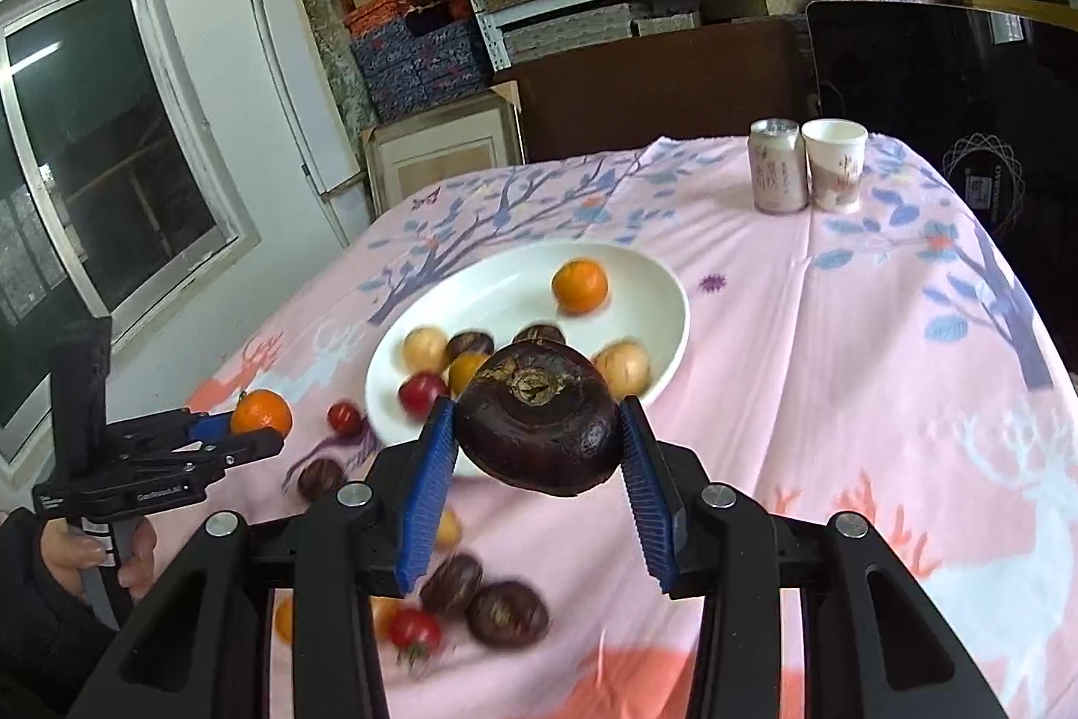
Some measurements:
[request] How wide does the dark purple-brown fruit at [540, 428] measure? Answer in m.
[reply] I'd estimate 0.044 m.
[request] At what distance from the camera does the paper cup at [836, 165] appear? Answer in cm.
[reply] Approximately 37.6 cm.
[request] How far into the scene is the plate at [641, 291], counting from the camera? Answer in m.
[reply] It's roughly 0.372 m from the lens.
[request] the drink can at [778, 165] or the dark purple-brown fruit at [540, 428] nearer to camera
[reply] The nearer one is the dark purple-brown fruit.
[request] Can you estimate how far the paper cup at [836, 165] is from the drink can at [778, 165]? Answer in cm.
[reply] ~6.3 cm
